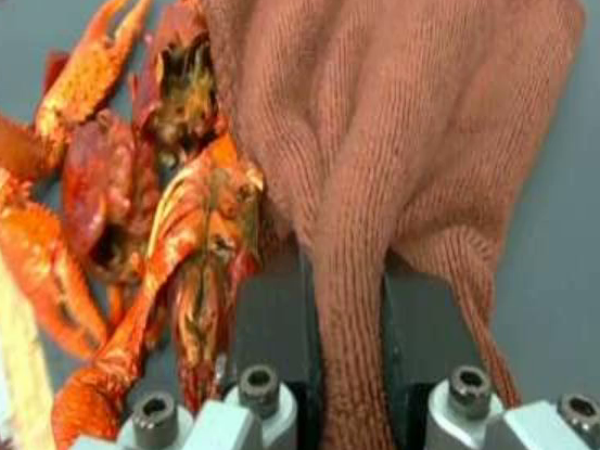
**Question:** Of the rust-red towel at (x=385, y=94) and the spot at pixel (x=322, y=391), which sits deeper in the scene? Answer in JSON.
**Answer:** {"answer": "rust-red towel at (x=385, y=94)"}

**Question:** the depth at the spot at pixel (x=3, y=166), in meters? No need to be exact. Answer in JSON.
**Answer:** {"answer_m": 0.17}

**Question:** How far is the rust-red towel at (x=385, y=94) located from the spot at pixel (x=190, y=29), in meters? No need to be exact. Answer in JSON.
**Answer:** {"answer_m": 0.06}

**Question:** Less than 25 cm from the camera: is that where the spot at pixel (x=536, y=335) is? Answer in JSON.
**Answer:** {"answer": true}

